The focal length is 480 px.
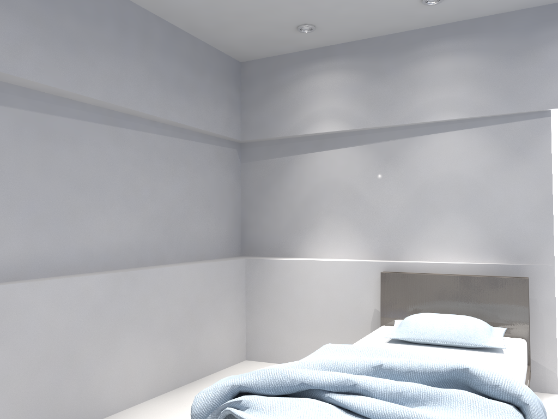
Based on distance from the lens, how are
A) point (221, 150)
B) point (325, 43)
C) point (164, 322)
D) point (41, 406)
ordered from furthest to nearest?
point (221, 150)
point (325, 43)
point (164, 322)
point (41, 406)

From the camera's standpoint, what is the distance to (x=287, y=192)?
445cm

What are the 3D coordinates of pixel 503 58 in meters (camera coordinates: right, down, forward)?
(1.65, -1.11, 3.56)

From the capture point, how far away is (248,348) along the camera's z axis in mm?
4298

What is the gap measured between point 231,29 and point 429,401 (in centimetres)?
306

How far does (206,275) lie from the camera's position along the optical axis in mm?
3882

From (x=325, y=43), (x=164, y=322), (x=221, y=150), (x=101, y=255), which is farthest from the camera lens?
(x=221, y=150)

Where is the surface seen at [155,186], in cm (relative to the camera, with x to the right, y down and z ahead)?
(-94, -17, 368)

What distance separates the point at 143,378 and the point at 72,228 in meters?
1.13

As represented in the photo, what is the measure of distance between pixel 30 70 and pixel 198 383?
96.3 inches

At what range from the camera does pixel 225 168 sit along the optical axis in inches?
177

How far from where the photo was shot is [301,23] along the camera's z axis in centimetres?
373

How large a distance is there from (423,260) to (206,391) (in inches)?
91.8

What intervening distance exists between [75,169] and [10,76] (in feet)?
2.22

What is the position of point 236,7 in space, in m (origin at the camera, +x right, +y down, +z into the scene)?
(-0.30, -1.44, 3.44)

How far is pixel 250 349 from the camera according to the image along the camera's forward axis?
4.29 metres

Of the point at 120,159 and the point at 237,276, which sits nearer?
the point at 120,159

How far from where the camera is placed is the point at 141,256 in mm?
3535

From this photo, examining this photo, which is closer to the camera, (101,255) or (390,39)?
(101,255)

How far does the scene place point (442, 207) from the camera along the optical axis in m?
3.78

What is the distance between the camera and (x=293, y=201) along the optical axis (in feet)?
14.5

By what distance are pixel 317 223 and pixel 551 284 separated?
1.85m

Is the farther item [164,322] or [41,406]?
[164,322]
